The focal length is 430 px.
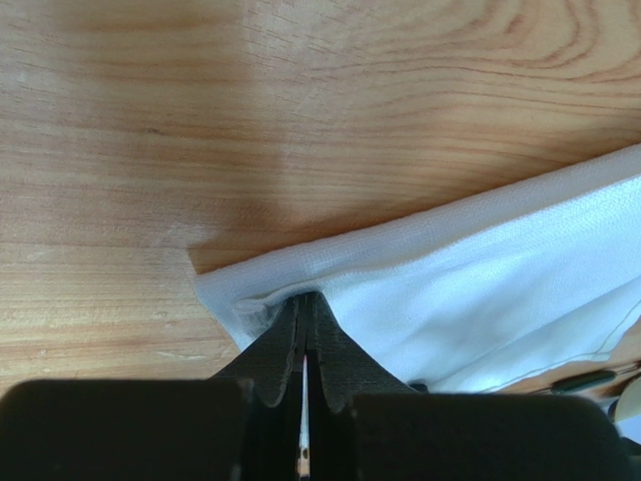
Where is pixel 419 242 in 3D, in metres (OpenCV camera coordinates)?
(0.031, 0.001, 0.139)

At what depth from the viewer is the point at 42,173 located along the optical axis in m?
0.087

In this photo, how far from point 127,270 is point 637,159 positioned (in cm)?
16.5

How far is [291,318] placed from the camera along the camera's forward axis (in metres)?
0.113

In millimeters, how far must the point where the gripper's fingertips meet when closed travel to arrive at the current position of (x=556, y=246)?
98

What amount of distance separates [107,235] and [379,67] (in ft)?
0.248

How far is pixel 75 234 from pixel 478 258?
126 millimetres

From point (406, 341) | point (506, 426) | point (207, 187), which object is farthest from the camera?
point (406, 341)

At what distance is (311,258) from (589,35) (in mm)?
91

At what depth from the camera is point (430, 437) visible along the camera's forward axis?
31mm

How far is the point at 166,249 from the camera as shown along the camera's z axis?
0.115m

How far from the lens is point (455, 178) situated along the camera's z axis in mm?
131

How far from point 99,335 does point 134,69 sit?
0.091m

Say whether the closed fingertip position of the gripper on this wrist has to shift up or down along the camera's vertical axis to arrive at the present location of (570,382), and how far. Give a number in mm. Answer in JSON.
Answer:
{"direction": "down", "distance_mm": 117}

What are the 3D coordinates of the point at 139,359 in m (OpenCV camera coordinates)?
(-0.065, 0.042, 0.152)

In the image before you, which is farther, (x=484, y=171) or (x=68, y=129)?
(x=484, y=171)

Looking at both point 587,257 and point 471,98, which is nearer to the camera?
point 471,98

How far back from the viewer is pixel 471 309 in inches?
7.38

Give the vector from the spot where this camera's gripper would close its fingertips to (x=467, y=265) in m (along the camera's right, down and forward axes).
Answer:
(0.058, -0.011, 0.008)

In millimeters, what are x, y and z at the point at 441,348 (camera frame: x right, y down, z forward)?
(58, 52, 211)

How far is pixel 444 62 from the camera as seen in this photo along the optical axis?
0.098 meters

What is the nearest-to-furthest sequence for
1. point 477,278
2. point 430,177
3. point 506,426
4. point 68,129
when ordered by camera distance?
point 506,426
point 68,129
point 430,177
point 477,278

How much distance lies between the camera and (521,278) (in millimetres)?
180

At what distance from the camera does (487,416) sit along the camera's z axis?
0.032 m

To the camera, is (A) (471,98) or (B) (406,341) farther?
(B) (406,341)

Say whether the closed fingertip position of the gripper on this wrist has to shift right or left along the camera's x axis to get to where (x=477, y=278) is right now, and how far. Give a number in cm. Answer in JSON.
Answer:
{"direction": "right", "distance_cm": 6.5}

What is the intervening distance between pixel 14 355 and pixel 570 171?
0.186 m
